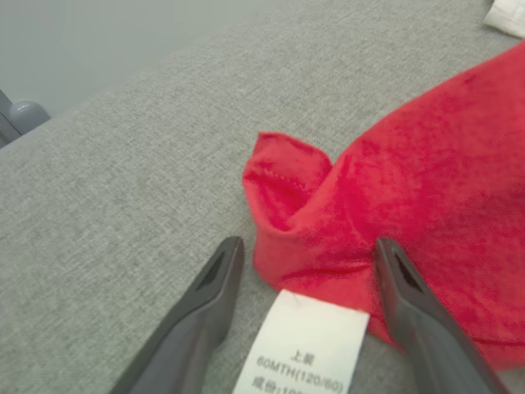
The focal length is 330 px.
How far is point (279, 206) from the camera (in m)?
0.109
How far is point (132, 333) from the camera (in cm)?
9.6
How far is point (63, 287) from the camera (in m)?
0.107
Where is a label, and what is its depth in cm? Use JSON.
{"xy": [298, 364], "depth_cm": 8.5}
